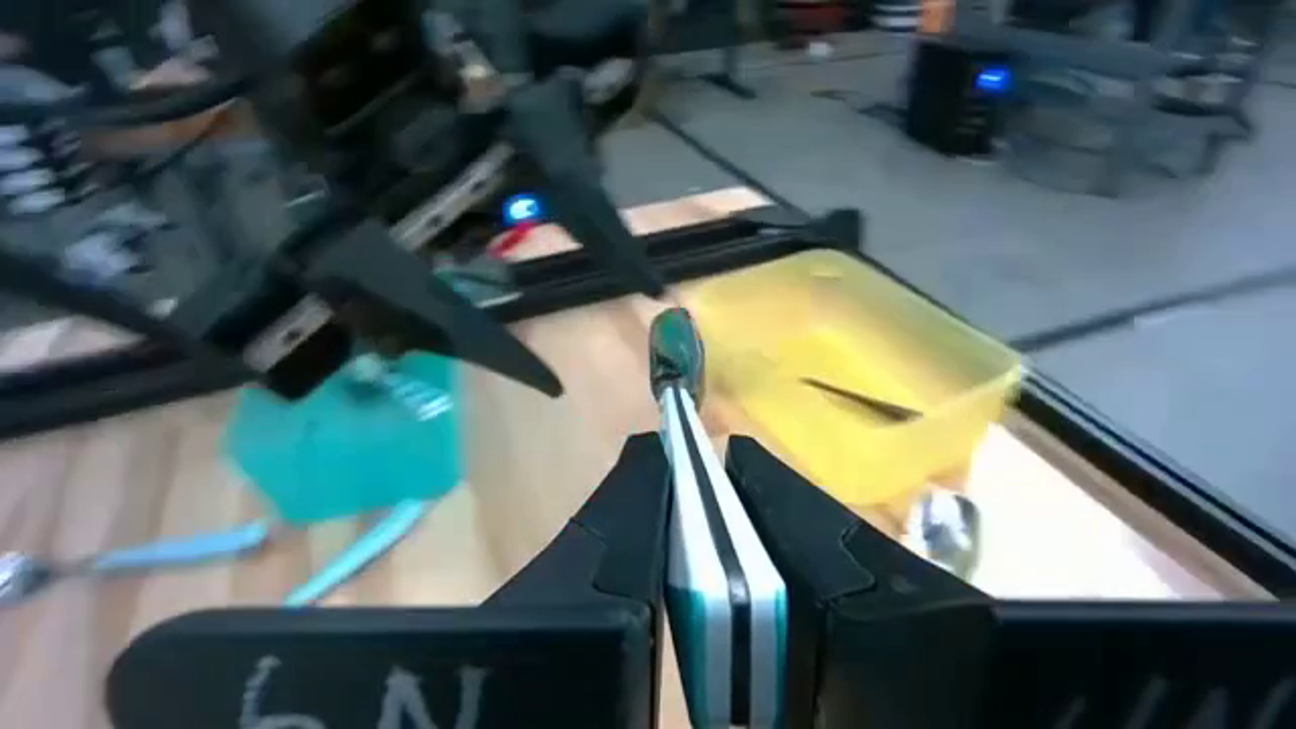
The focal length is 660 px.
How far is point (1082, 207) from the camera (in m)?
2.663
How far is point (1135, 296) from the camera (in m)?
2.102
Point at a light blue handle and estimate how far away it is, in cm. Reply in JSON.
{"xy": [173, 553], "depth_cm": 36.6}
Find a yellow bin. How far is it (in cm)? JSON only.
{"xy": [802, 316], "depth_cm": 52.6}
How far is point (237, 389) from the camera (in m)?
0.507
